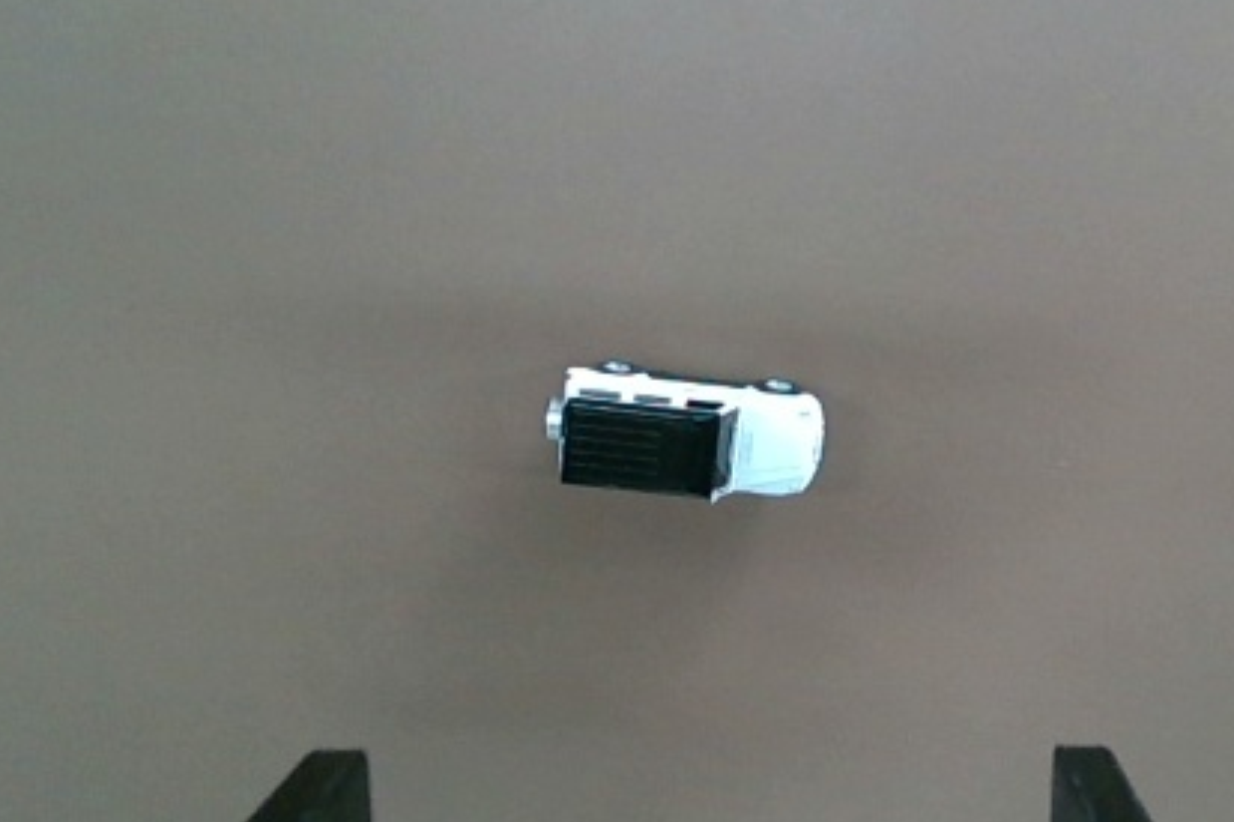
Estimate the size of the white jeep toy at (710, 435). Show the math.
True size ≈ 13.1 cm
Edges: (547, 416), (820, 448)
Size in pixels = √((820 − 547)² + (448 − 416)²) = 275 px
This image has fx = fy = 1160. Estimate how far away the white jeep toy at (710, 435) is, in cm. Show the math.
Distance = focal length × true size / size in pixels = 1160 × 13.1 / 275 = 55.3 cm
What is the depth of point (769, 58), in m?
0.550
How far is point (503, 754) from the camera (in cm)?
62.0
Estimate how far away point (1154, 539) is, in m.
0.607
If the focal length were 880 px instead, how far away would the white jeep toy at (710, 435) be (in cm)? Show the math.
Distance = focal length × true size / size in pixels = 880 × 13.1 / 275 = 41.9 cm
